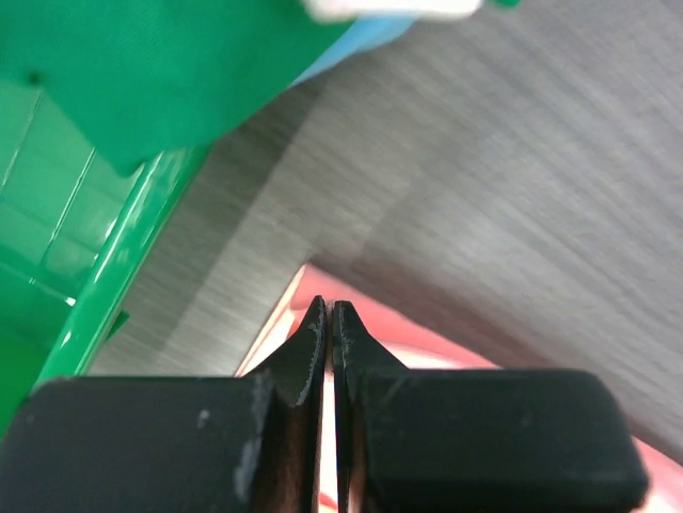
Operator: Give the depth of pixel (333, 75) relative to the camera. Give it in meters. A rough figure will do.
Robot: 0.16
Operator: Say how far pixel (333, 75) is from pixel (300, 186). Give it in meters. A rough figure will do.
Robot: 0.05
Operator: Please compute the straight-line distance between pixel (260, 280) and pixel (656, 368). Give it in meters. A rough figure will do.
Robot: 0.21
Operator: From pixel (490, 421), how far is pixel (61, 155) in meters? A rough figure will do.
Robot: 0.19
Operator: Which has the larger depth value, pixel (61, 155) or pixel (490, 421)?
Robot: pixel (61, 155)
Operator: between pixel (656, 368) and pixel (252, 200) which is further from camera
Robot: pixel (656, 368)
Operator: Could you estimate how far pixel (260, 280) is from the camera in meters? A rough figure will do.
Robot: 0.19
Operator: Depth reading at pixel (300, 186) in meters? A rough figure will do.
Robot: 0.18
